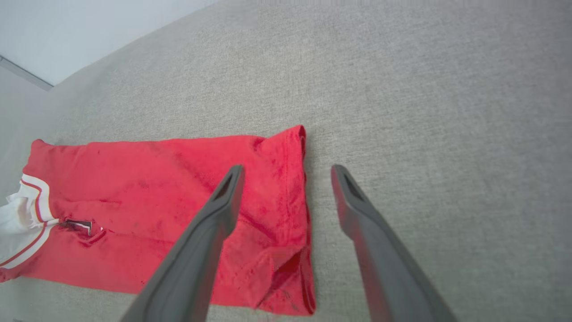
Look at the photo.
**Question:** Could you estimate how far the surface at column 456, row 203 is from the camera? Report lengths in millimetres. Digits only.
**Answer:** 131

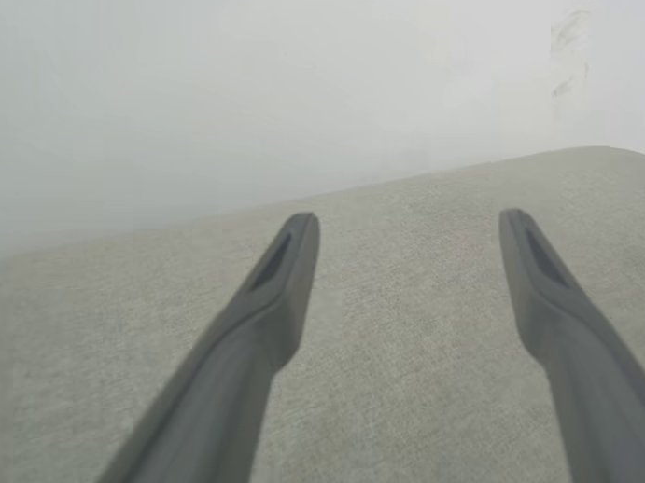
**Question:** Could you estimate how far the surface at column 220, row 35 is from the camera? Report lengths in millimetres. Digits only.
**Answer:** 472

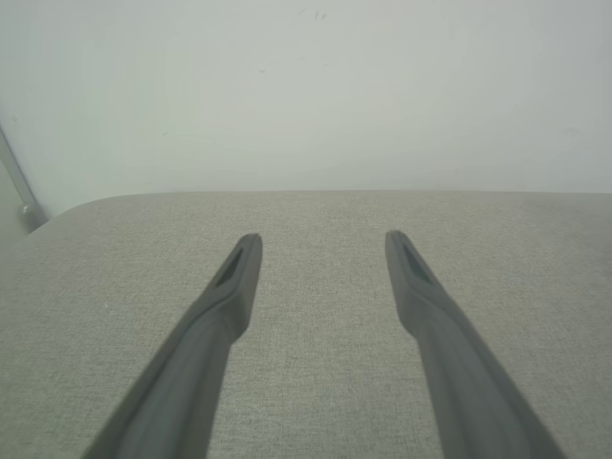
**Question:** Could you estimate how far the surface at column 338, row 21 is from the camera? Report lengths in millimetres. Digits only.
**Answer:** 532

